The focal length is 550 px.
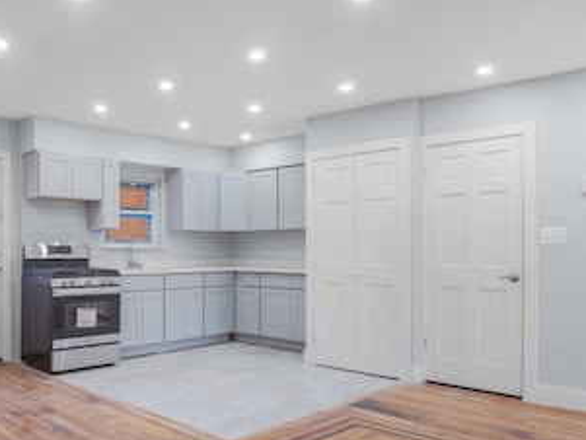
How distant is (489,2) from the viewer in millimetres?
3305

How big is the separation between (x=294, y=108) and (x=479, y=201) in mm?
1774

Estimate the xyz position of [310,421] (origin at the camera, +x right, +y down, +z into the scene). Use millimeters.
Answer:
(97, 1322, 3655)

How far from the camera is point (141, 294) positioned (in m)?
5.67

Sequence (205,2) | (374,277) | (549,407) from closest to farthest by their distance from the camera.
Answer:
(205,2)
(549,407)
(374,277)

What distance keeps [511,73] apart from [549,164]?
735mm

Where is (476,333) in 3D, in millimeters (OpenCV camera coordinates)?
(1420, 933, 4829)

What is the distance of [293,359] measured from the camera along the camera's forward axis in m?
5.75

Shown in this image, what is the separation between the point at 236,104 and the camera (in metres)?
5.12

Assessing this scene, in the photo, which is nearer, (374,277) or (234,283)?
(374,277)

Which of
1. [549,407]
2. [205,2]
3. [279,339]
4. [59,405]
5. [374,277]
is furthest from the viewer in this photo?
[279,339]

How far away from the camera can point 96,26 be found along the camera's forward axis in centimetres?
318

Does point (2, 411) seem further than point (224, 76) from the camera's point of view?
No

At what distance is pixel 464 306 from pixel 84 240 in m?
3.77

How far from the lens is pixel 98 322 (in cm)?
506

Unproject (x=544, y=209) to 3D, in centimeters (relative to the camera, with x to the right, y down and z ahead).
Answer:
(180, -6, 462)

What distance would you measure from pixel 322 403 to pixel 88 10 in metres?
3.06

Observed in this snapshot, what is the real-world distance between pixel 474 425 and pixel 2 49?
3.94m

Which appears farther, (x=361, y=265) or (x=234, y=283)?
(x=234, y=283)

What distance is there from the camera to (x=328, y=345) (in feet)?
17.9

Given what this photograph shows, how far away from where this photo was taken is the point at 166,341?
5.90 meters

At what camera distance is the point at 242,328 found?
21.9 ft

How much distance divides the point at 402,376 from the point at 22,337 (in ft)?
11.9
